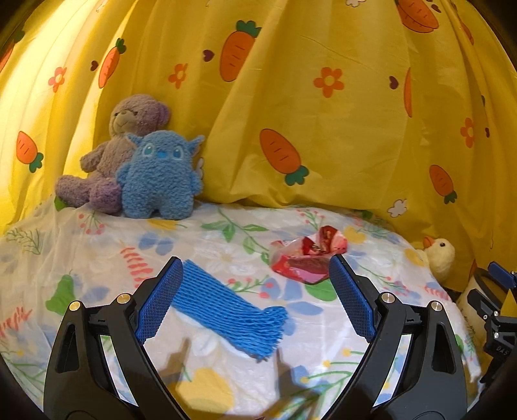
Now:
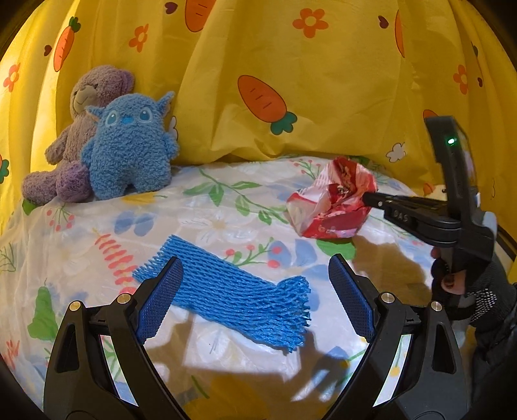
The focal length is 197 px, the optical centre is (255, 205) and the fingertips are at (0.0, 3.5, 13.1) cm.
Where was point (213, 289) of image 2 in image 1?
[212, 305]
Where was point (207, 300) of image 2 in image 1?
[206, 312]
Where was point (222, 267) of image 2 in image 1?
[223, 290]
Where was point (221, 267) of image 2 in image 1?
[222, 290]
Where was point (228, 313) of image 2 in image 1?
[220, 324]
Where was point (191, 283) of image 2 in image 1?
[196, 297]
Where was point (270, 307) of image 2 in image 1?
[253, 324]
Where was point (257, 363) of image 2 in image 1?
[234, 363]
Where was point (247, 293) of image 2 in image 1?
[238, 312]
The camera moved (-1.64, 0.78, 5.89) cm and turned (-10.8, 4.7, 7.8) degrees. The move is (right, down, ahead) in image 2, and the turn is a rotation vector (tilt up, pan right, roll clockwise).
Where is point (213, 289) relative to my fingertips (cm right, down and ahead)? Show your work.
Same point in image 1: (212, 305)
Lens distortion: too large to triangulate
Depth ≈ 17.0 cm
Right of the camera ≈ -4.0 cm
Down from the camera ≈ 7.9 cm
Offset = (right, down, depth) - fingertips = (-4.0, 7.9, 17.0) - (0.0, 3.5, 13.1) = (-4.0, 4.4, 3.9) cm
Is that point where the fingertips would close? no
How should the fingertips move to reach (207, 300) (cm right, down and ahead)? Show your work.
Same point in image 1: (206, 312)
Lens distortion: too large to triangulate
Depth ≈ 16.0 cm
Right of the camera ≈ -4.4 cm
Down from the camera ≈ 8.6 cm
Offset = (right, down, depth) - fingertips = (-4.4, 8.6, 16.0) - (0.0, 3.5, 13.1) = (-4.4, 5.1, 2.9) cm
Is that point where the fingertips would close? no
